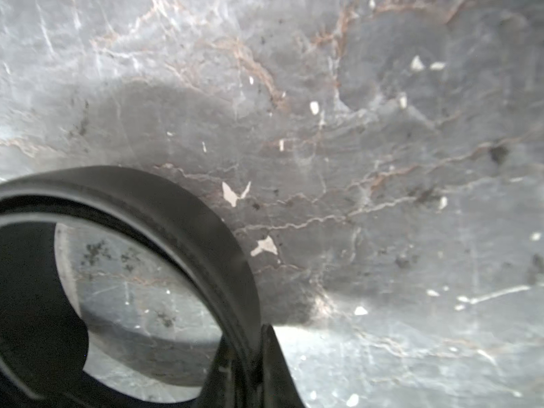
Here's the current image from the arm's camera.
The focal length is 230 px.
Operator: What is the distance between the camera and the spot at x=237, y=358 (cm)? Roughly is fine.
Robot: 7
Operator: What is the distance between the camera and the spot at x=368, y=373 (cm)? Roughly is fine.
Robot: 10
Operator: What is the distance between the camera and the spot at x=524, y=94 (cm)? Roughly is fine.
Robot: 7
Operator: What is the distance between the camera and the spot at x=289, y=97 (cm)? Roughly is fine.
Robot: 8
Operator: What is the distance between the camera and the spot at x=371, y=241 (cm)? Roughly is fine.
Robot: 9
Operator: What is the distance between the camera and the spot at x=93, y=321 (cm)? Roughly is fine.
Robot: 11
